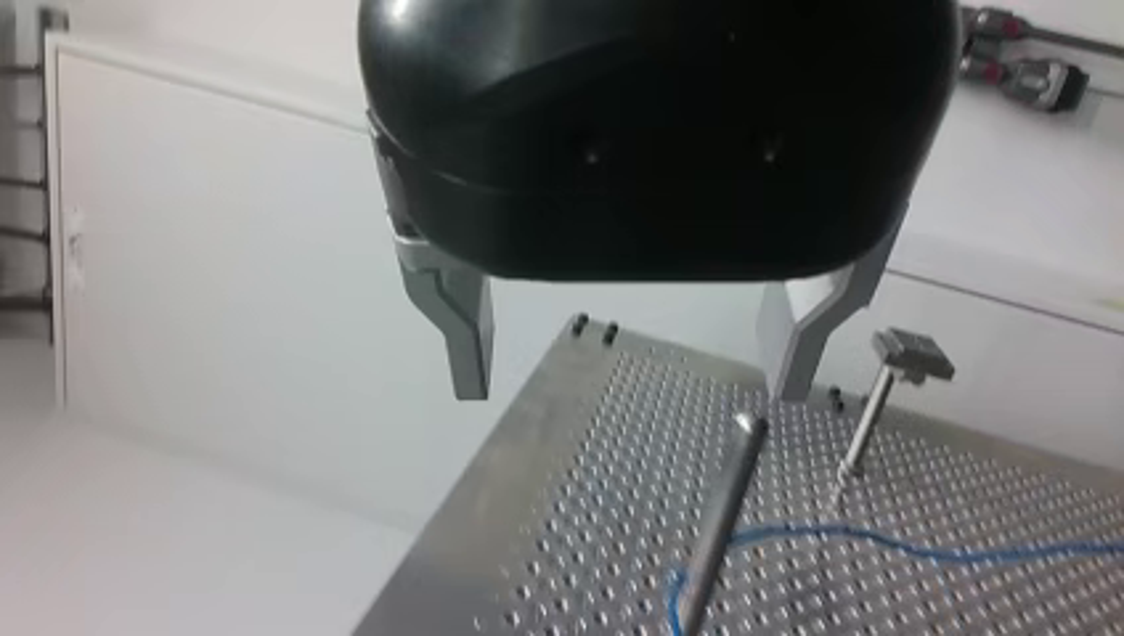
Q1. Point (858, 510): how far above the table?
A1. 0 mm

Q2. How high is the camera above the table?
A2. 277 mm

